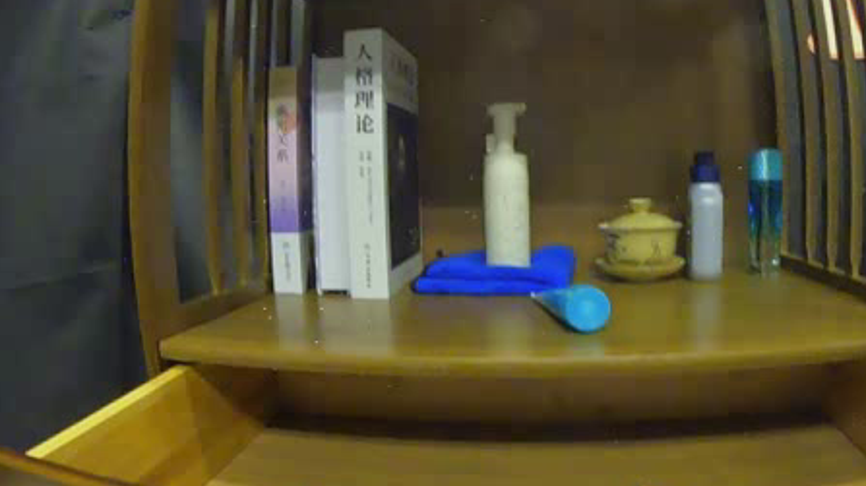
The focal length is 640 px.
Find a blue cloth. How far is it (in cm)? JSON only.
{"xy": [454, 275], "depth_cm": 57.3}
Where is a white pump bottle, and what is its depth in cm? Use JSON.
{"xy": [504, 165], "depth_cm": 59.6}
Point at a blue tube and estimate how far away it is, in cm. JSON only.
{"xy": [582, 310], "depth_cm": 41.5}
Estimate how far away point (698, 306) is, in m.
0.471
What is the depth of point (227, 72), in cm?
50.2
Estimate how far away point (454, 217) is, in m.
0.711
